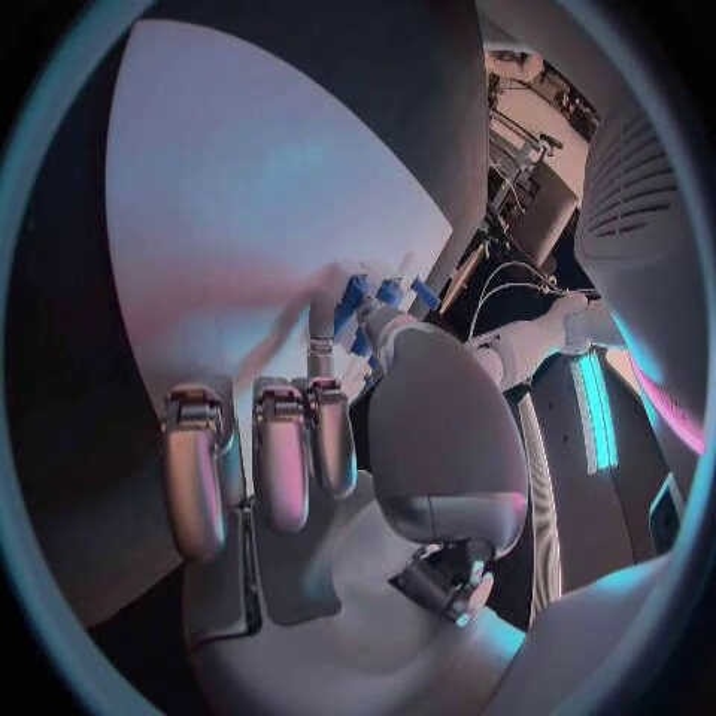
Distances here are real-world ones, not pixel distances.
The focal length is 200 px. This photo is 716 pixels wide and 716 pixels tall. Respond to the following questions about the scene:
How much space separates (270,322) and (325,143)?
0.268 feet

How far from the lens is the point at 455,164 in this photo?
0.180 m

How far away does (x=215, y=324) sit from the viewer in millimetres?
80

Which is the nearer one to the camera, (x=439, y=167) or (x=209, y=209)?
(x=209, y=209)

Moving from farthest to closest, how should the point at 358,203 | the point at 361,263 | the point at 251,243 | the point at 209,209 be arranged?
1. the point at 361,263
2. the point at 358,203
3. the point at 251,243
4. the point at 209,209

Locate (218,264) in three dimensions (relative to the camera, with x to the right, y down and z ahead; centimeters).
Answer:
(-5.4, -3.0, 6.7)

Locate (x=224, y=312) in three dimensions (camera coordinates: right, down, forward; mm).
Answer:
(-60, -16, 81)

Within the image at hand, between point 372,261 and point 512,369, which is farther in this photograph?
point 512,369

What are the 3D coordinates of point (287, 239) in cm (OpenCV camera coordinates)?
(-3.2, -4.5, 8.8)

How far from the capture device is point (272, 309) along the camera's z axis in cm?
10.6

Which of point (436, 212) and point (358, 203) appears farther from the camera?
point (436, 212)

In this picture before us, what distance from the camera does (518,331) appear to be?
0.367 meters

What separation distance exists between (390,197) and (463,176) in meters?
0.192

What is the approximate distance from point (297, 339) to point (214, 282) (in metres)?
0.077

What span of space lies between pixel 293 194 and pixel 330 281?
0.062 m

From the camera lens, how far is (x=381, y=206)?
0.424 feet

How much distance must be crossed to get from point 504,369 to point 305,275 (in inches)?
17.36

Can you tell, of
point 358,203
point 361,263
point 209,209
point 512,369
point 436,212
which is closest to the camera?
point 209,209

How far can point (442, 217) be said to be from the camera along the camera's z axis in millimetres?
245

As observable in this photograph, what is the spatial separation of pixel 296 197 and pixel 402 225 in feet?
0.402

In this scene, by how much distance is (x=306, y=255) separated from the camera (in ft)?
0.342

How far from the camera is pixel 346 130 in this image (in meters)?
0.074

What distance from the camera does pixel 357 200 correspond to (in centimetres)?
10.8
